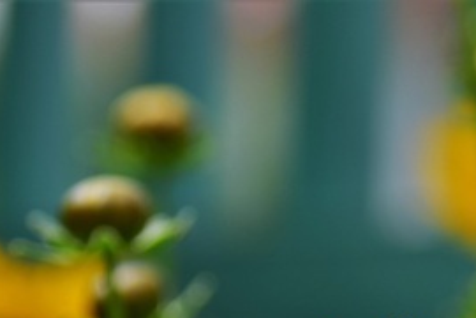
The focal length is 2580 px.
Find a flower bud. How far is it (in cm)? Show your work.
Position in the image: (106, 207)
Opposite edges: (60, 209), (152, 204)
Size in pixels = √((152 − 60)² + (209 − 204)²) = 92 px
True size ≈ 1.1 cm
Distance from the camera = focal length × true size / size in pixels = 2580 × 1.1 / 92 = 30.8 cm
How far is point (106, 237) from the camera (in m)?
0.31
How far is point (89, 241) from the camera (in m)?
0.31
